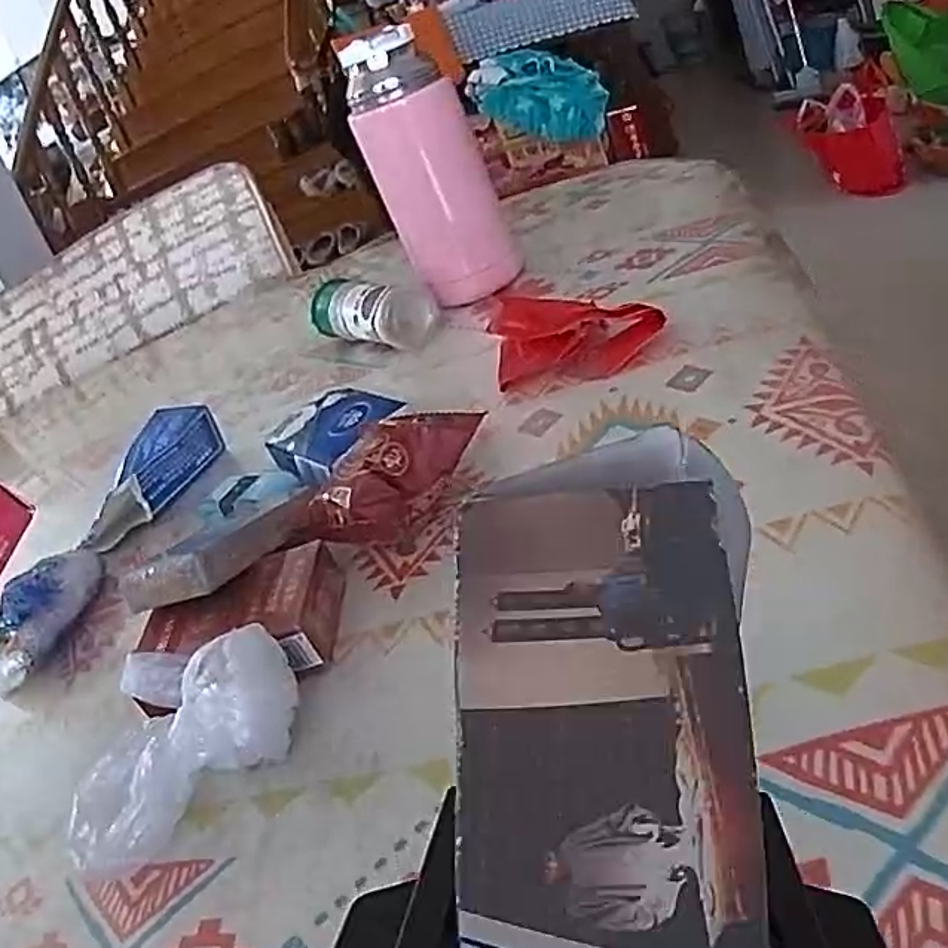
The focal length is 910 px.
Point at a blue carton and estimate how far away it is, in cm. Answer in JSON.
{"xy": [306, 442], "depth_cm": 43.2}
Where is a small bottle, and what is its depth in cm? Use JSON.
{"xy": [364, 314], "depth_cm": 53.2}
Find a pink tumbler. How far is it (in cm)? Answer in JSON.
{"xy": [413, 132], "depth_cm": 49.0}
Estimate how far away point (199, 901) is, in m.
0.266
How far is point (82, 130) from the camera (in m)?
3.216
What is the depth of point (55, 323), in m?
0.836
